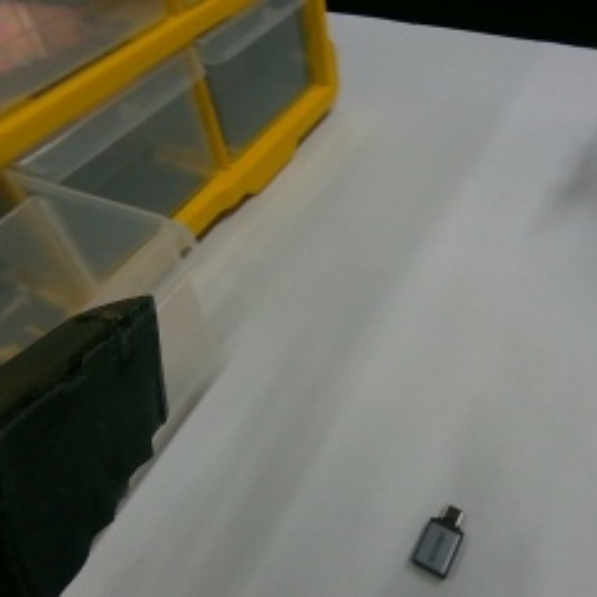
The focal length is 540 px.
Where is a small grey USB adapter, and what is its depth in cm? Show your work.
Position in the image: (441, 538)
Opposite edges: (422, 531), (459, 547)
Apparent size = √((459 − 422)² + (547 − 531)²) = 40 px
Actual size ≈ 1.5 cm
Depth = focal length × actual size ÷ apparent size = 540 × 1.5 ÷ 40 = 20.2 cm
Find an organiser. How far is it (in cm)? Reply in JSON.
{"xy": [130, 155], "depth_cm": 27.5}
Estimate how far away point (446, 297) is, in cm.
30.0
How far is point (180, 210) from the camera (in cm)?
32.2
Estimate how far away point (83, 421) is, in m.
0.069
